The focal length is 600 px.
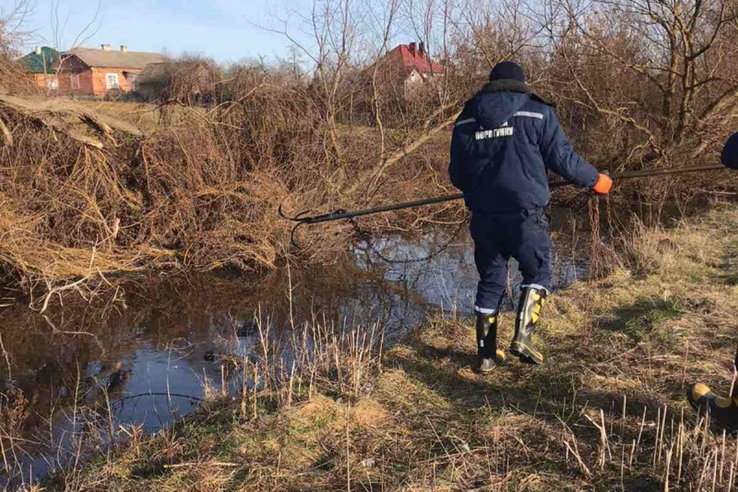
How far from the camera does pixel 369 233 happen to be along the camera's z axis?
10508mm

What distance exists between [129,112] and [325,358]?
592 cm

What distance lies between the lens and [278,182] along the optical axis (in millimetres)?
8766

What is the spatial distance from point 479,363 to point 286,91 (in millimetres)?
6954

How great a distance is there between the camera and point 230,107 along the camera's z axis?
900cm

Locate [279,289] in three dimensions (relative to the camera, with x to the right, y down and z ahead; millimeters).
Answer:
(-1153, 569, 7738)

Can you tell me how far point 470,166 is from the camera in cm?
368

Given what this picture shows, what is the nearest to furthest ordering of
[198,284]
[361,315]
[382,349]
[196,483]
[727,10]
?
[196,483] → [382,349] → [361,315] → [198,284] → [727,10]

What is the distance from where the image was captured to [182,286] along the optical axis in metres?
7.82

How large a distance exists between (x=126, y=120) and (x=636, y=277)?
22.5ft

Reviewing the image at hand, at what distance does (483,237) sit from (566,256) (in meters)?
5.38

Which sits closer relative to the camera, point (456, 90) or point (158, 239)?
point (158, 239)

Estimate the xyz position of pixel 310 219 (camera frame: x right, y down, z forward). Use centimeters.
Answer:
(-51, -23, 525)

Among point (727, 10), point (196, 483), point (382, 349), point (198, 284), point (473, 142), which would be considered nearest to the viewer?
point (196, 483)

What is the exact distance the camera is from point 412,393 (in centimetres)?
363

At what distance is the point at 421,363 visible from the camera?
4141 mm

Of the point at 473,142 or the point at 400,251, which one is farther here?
the point at 400,251

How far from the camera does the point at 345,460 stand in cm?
285

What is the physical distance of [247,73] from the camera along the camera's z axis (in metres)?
9.34

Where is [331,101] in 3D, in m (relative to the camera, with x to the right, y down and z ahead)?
(-0.62, -2.38, 9.89)

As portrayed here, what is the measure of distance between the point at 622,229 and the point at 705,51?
3.21m

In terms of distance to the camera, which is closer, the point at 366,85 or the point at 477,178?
the point at 477,178

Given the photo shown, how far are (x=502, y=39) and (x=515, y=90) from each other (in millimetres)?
8302
